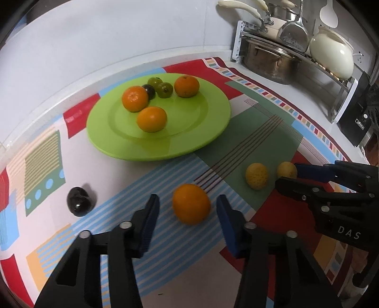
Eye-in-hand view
What distance is the spot at <291, 225> from the camera at?

From the viewpoint of this photo, the spot at <291, 225> is 11.7cm away.

If I'm looking through this camera, how far away is the spot at <161, 120>?

The spot at <161, 120> lies at roughly 16.6cm from the camera.

Can you tell how far the green plate at <195, 139> is from the camera?

From the lens, the green plate at <195, 139> is about 15.8cm away.

